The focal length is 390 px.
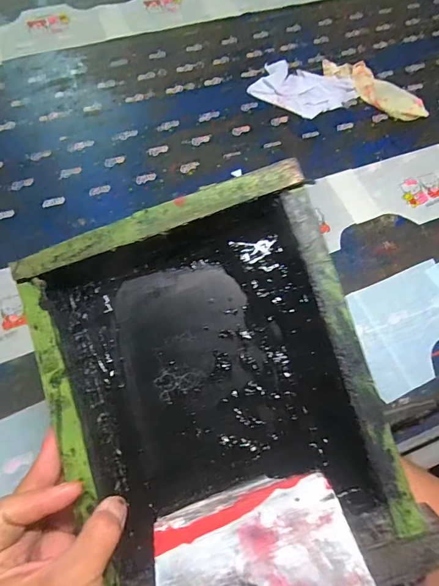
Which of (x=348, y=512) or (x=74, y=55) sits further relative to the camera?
(x=74, y=55)

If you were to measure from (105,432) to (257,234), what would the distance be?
19.7cm

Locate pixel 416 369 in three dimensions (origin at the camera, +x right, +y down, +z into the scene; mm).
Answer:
(271, 105, 541)

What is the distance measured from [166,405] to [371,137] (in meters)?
0.64

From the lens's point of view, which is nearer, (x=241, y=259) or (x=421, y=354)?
(x=241, y=259)

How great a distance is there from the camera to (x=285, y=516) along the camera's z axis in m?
0.25

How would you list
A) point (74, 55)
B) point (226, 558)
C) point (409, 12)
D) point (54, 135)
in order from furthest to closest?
point (409, 12) > point (74, 55) > point (54, 135) > point (226, 558)

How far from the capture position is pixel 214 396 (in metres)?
0.31

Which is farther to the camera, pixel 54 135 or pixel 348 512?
pixel 54 135

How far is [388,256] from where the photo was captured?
2.001 feet

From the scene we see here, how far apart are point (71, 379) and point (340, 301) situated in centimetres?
20.5

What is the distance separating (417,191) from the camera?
66.8 cm

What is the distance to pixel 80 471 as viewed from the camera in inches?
11.05

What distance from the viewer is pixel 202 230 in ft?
1.03

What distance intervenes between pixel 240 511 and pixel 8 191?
1.912 feet

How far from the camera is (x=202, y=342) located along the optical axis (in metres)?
0.31

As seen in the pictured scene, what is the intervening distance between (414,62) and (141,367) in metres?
0.87

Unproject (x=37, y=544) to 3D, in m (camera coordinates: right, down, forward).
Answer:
(-0.131, 0.181, 0.281)

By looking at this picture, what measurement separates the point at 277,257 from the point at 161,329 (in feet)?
0.36

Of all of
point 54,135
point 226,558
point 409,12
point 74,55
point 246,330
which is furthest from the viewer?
point 409,12

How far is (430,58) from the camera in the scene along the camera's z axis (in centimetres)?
81.6

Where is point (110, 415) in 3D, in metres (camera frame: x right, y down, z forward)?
(-0.088, 0.098, 0.315)

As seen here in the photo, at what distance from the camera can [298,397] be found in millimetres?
296
